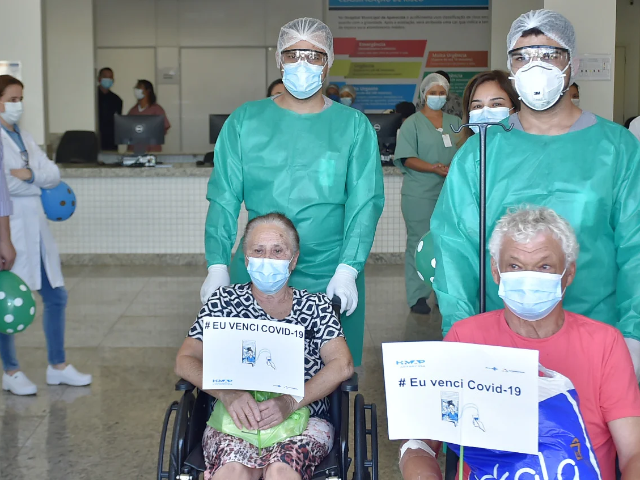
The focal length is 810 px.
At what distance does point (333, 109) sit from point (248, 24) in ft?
26.7

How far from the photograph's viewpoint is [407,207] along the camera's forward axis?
5385 millimetres

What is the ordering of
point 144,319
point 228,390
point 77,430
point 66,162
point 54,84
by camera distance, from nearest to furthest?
point 228,390, point 77,430, point 144,319, point 66,162, point 54,84

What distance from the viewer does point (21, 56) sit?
6.47 meters

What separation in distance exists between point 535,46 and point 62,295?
2.62 meters

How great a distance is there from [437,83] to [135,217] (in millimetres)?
2985

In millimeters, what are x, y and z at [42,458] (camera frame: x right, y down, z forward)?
(-1040, 819, 3027)

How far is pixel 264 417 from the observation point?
2014 mm

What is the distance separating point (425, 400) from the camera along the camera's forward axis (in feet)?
4.93

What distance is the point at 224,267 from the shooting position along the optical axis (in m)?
2.46

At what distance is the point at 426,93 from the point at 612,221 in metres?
3.36

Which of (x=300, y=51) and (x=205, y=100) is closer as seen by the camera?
(x=300, y=51)

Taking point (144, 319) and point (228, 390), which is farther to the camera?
point (144, 319)

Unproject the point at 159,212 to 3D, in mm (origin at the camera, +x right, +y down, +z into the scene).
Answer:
(-1373, -237, 6909)

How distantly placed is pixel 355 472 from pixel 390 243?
17.0ft

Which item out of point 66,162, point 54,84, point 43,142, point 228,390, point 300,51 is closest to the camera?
point 228,390

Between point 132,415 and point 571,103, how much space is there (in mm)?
2323

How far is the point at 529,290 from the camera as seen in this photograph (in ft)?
5.52

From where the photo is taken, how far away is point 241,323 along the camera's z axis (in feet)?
6.32

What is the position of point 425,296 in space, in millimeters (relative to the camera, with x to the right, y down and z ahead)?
(700, 376, 5410)

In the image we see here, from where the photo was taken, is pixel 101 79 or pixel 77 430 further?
pixel 101 79

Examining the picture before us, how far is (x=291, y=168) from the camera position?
2.51 metres

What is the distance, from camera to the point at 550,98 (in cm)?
199
